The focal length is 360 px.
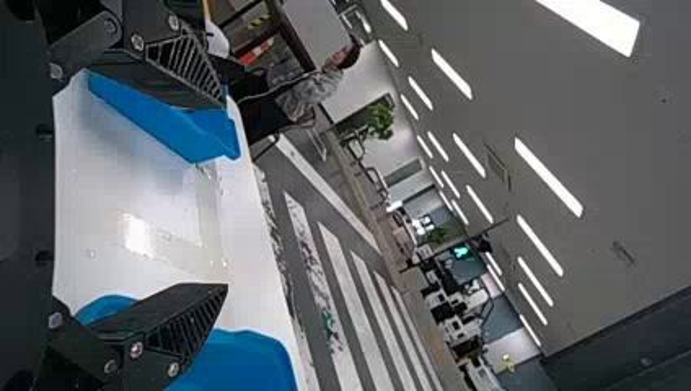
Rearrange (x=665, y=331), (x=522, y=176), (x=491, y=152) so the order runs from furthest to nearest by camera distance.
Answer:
(x=491, y=152)
(x=522, y=176)
(x=665, y=331)

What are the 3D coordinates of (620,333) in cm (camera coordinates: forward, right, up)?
(134.9, 103.5, -53.7)

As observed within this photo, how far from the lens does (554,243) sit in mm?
5461

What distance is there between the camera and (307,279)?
2.90m

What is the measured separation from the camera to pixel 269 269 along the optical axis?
649 millimetres

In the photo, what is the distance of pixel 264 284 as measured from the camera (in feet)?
1.98

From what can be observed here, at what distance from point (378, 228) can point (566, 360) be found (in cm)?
646.1

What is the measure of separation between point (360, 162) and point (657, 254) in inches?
236.29

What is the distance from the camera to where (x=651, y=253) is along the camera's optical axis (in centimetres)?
323.8

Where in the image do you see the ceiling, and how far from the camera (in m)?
[644, 163], 2.723 m

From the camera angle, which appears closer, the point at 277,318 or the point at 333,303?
the point at 277,318

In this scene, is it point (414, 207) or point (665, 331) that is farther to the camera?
point (414, 207)

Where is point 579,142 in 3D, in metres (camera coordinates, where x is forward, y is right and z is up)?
(3.438, 2.235, 0.504)

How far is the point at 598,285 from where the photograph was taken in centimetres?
472.9

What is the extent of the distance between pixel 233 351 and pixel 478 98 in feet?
18.46

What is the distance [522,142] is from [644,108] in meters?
2.20

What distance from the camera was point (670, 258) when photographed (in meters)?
3.00

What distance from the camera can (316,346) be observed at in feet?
7.96
